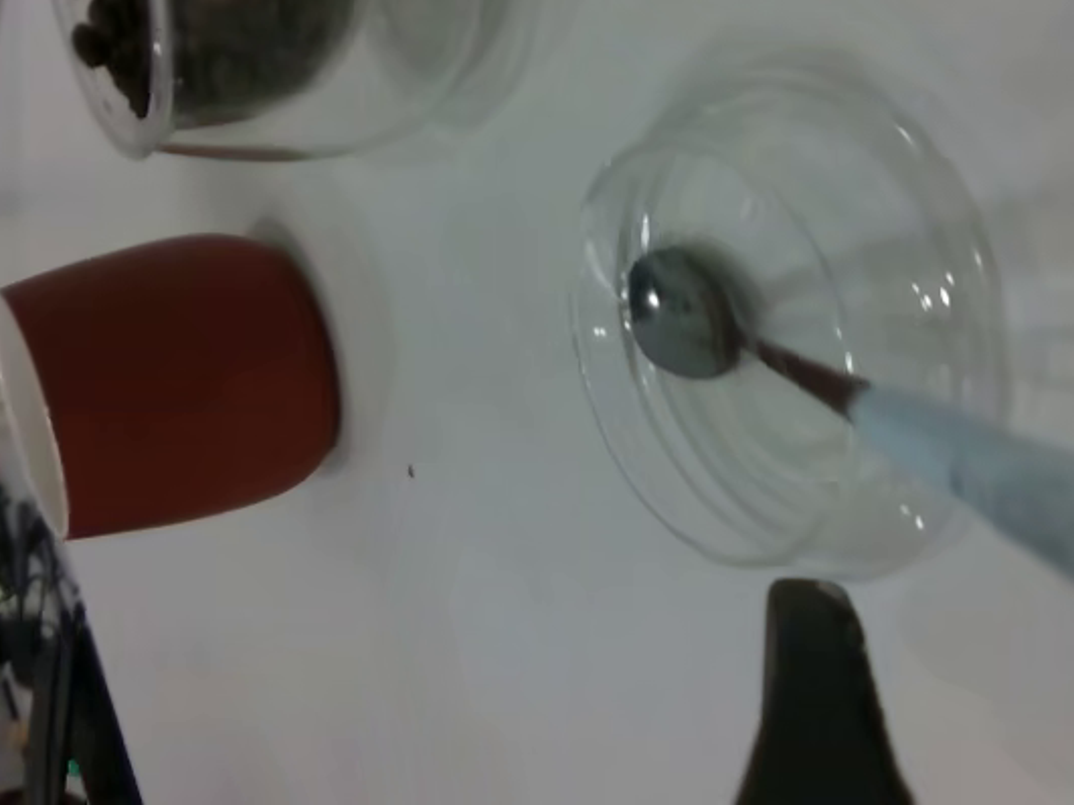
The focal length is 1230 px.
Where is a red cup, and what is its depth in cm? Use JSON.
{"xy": [166, 369], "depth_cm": 37.1}
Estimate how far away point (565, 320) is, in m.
0.284
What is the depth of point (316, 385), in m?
0.399
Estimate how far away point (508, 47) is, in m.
0.277
